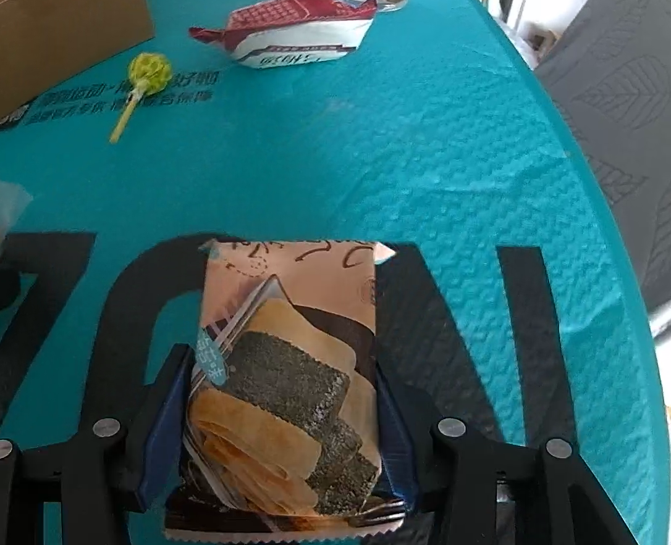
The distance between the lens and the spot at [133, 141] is 17.0 centimetres.
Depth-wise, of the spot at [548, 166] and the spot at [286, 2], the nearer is the spot at [286, 2].
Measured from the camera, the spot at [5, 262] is 13.1 centimetres away.
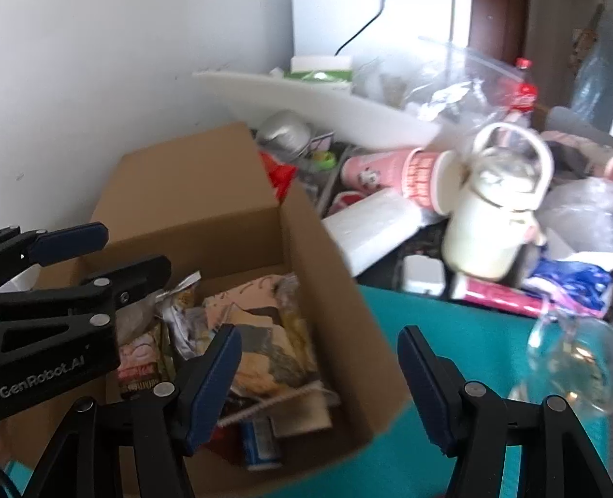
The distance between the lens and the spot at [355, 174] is 43.9 centimetres.
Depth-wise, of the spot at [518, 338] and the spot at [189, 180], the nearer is the spot at [518, 338].
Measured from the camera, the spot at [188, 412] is 6.9 centimetres away.
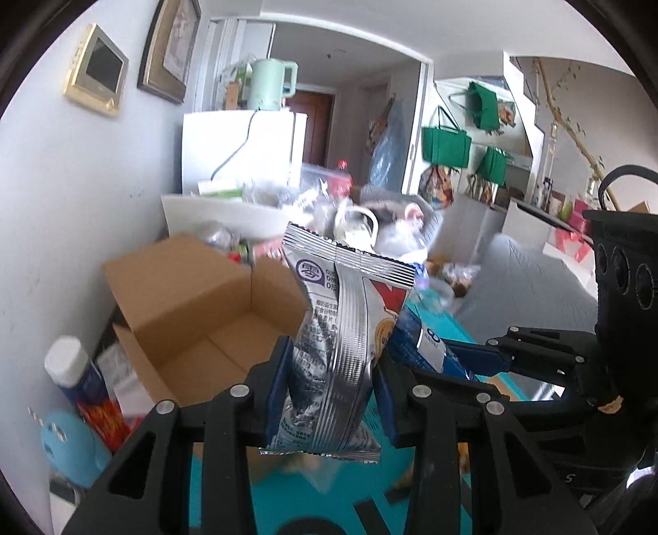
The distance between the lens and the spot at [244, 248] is 61.0 centimetres.
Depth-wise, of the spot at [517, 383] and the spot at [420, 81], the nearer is the spot at [517, 383].
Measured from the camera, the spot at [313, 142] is 350.9 centimetres away.
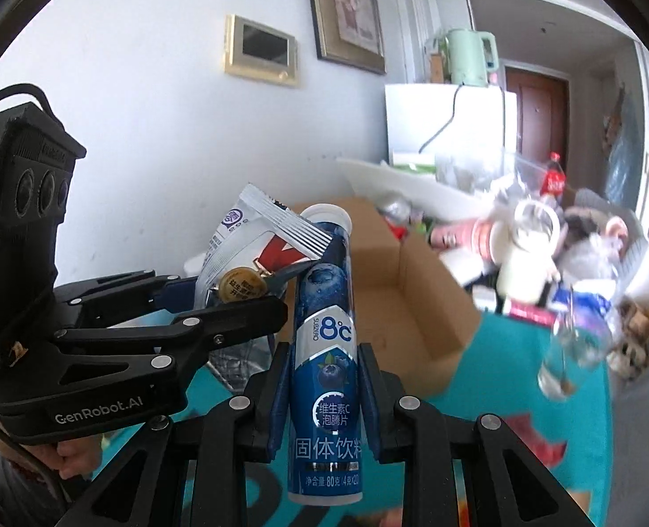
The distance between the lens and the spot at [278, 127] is 61.1 centimetres.
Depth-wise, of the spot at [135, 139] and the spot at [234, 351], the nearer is the spot at [234, 351].
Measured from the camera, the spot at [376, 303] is 44.8 centimetres away.
